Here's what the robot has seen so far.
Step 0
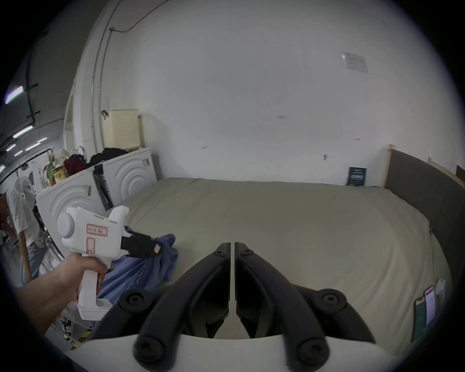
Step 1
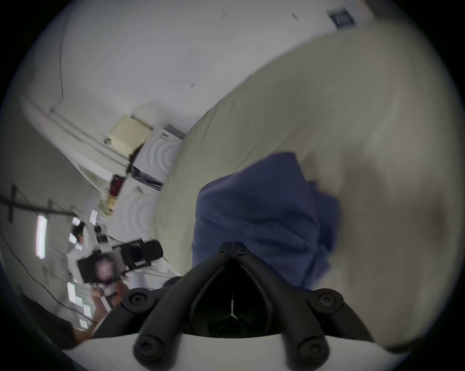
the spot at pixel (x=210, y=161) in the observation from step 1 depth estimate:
453 mm
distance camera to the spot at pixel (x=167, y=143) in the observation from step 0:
1280 mm
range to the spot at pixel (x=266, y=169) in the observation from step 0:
1037 mm
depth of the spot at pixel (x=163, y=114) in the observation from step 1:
1296 mm
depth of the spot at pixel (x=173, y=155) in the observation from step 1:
1334 mm
